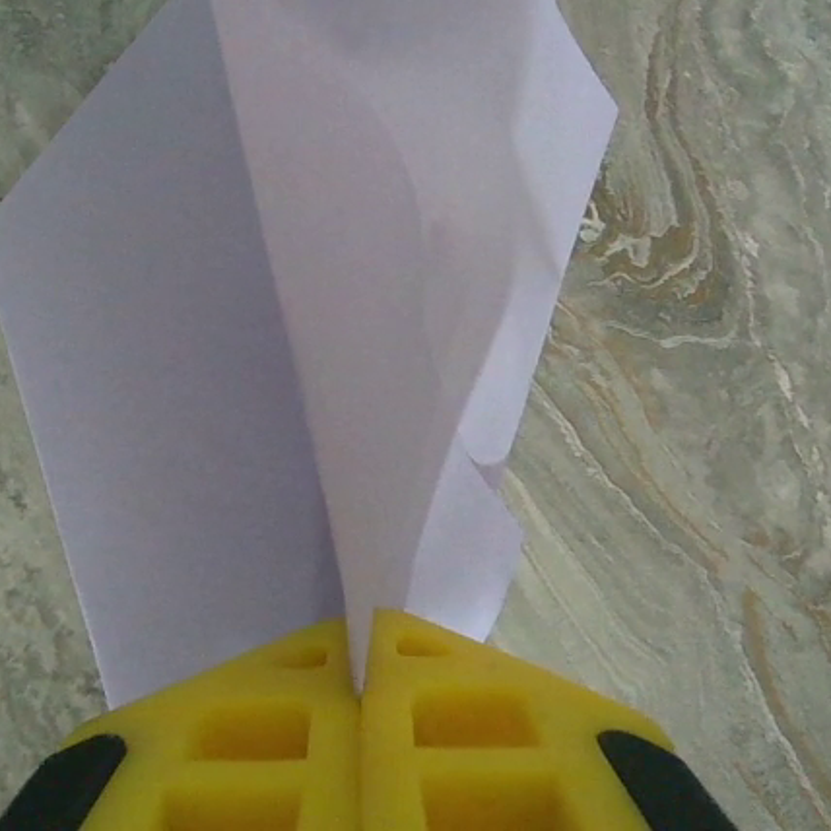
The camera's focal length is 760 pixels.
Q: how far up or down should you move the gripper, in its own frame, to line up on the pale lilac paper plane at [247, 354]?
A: 2.3 cm up
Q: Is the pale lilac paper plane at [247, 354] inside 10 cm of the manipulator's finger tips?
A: yep
